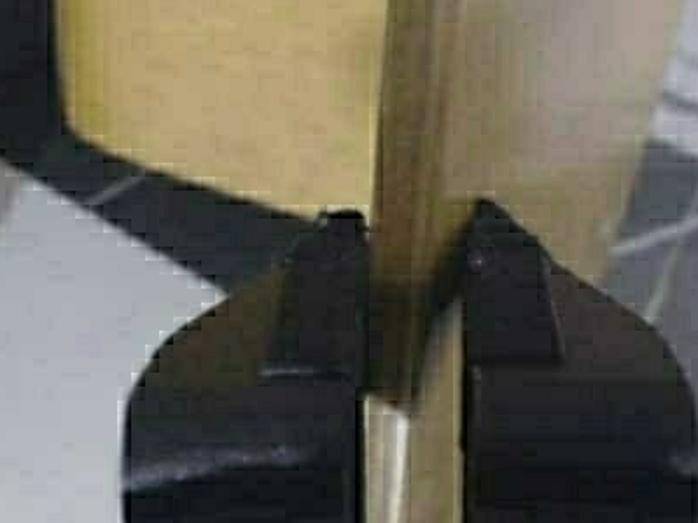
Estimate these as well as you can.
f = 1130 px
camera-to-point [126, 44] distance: 24.4 inches
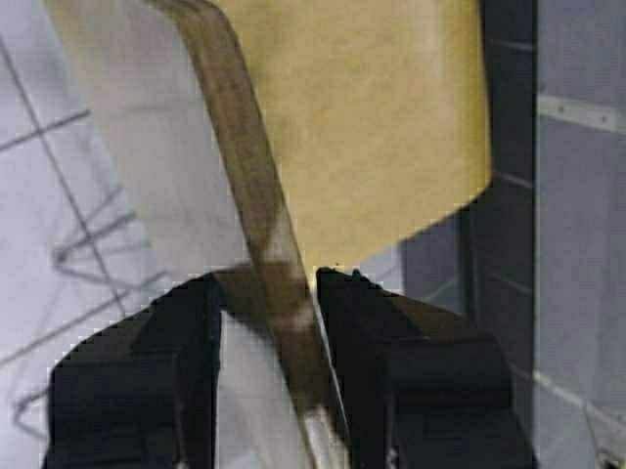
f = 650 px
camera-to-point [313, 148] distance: 23.4 inches
